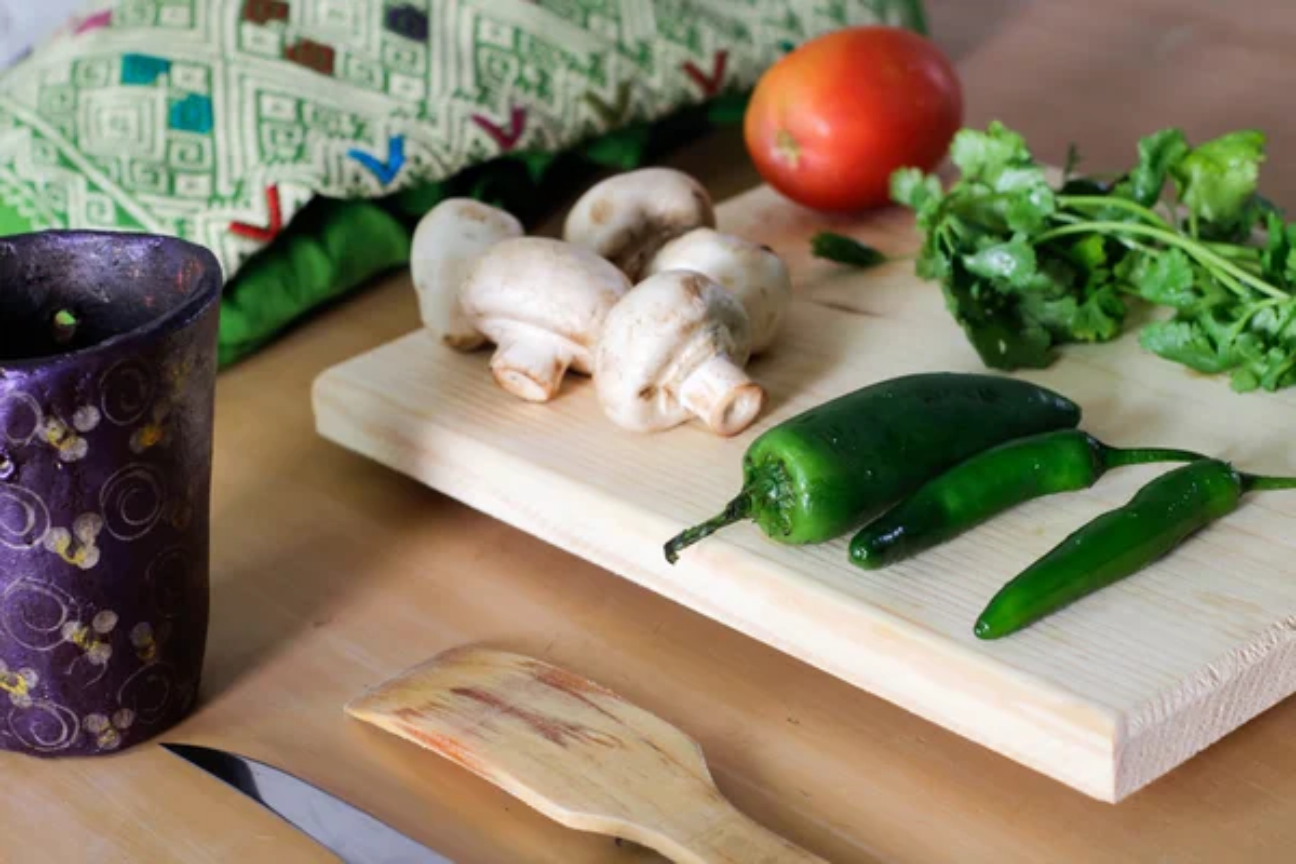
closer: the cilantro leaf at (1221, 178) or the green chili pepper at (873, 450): the green chili pepper
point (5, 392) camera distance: 59.4 centimeters
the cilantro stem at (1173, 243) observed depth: 77.3 centimeters
